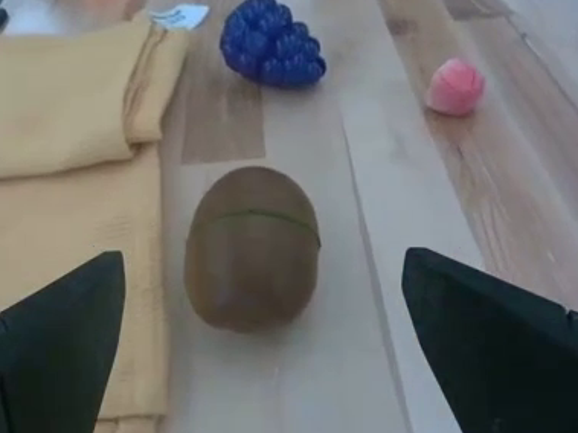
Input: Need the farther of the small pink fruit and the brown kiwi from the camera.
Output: small pink fruit
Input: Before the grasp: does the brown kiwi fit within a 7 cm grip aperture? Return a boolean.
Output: true
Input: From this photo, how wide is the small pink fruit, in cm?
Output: 2.6
